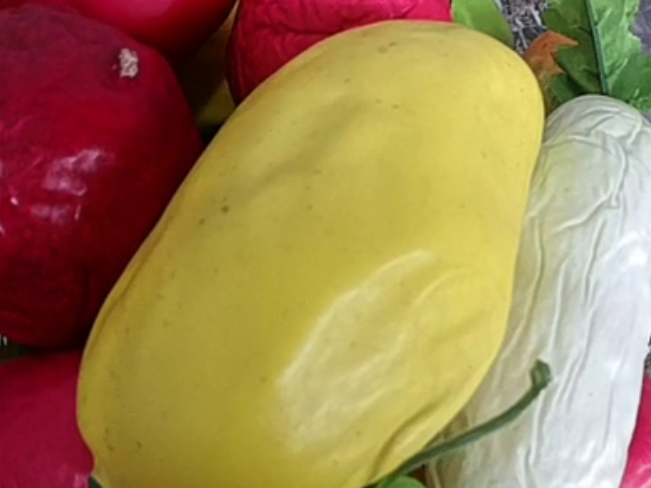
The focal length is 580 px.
[INFO] how much farther pixel 69,388 is than pixel 287,252: 2.4 centimeters.
[INFO] pixel 106,129 depth (from camera): 9.1 centimeters.
[INFO] estimated depth of pixel 5,56: 8.9 centimeters.
[INFO] pixel 586,391 vs pixel 415,413 nearer camera: Pixel 415,413.
[INFO] distance camera to pixel 42,416: 9.3 centimeters.
[INFO] point-to-point distance pixel 106,129–pixel 42,416: 5.2 centimeters.
